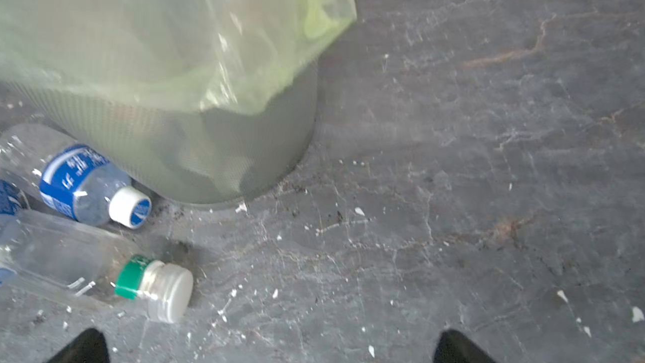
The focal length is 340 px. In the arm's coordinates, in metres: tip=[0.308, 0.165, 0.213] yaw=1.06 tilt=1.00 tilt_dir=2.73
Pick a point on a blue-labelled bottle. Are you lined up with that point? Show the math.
Blue-labelled bottle: at (55, 169)
Going straight down, the gripper lands at: (305, 352)
Error right in the picture: about -0.213 m
Error up in the picture: about 0.134 m
Picture right, in the arm's axes = (cos(yaw), sin(yaw)) = (cos(1.06), sin(1.06)) = (0.489, 0.872)
Picture up, in the arm's axes = (-sin(yaw), cos(yaw)) = (-0.872, 0.489)
Move = error right * picture right + error up * picture up = -0.213 * (0.489, 0.872) + 0.134 * (-0.872, 0.489) = (-0.221, -0.120) m
New position = tip + move = (0.308, 0.165) + (-0.221, -0.120) = (0.087, 0.045) m
Distance to move = sqrt((-0.221)^2 + (-0.120)^2) = 0.251 m
Lined up (within 0.02 m)? 0.251 >= 0.02, so no
